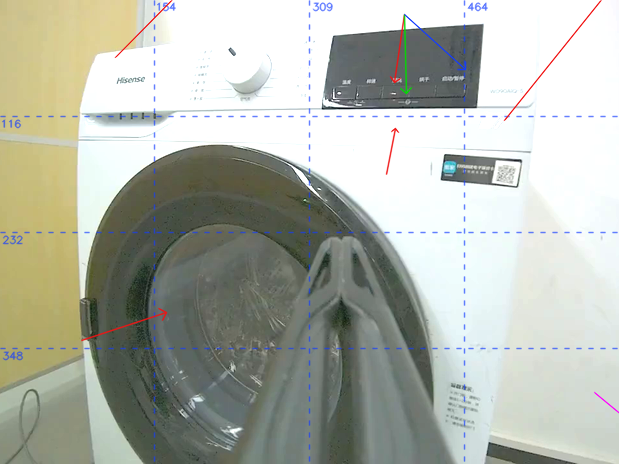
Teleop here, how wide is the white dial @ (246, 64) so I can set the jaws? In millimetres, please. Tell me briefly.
Just about 56 millimeters.
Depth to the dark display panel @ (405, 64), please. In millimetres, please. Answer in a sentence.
It's 310 millimeters away.
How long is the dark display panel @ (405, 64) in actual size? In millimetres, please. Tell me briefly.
Probably 151 millimeters.
